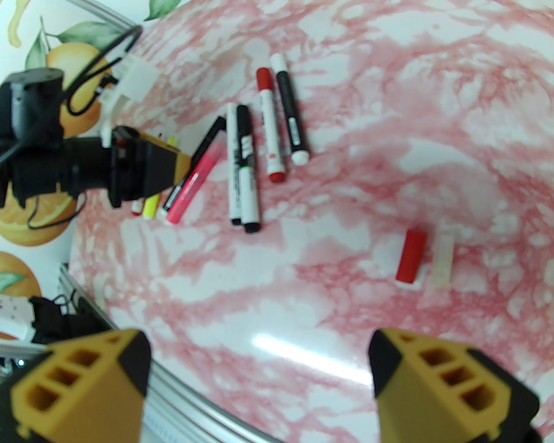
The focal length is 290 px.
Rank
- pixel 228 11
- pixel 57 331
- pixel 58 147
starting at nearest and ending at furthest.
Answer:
1. pixel 58 147
2. pixel 57 331
3. pixel 228 11

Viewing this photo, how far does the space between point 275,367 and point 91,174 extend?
0.828ft

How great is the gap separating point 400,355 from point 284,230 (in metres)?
0.20

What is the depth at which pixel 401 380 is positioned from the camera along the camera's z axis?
65mm

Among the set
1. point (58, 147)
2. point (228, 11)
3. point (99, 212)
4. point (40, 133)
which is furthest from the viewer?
point (99, 212)

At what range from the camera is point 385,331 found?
0.08 metres

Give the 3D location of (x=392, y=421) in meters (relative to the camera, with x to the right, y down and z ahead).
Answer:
(0.042, 0.068, 0.064)

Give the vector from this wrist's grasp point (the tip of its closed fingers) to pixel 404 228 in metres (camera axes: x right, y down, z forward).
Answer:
(0.108, -0.034, 0.110)

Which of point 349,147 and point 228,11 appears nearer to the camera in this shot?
point 349,147

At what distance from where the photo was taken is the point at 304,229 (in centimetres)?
25.0

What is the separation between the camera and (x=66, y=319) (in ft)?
1.22

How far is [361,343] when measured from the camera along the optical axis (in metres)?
0.20

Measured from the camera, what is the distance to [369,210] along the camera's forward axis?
21.9 centimetres

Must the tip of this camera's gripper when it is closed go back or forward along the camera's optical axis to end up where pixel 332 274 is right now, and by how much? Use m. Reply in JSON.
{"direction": "forward", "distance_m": 0.137}

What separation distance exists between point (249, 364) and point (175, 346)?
0.12 metres

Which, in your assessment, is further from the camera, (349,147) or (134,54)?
(134,54)

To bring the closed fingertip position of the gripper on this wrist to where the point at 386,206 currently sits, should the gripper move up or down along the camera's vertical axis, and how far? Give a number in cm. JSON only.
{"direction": "up", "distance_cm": 5.0}

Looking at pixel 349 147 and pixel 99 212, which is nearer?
pixel 349 147

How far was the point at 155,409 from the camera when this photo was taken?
316mm

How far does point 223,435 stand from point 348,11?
51.4cm

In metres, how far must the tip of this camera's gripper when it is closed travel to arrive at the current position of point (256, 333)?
0.18

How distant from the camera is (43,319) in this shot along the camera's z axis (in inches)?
13.15

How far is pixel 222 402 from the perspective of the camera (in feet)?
0.85

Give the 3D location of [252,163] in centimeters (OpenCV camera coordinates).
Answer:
(-0.8, -4.5, 28.8)

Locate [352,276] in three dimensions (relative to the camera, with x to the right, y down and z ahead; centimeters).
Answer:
(7.3, 5.4, 21.7)

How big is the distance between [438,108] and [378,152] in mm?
69

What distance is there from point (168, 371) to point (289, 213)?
0.26 metres
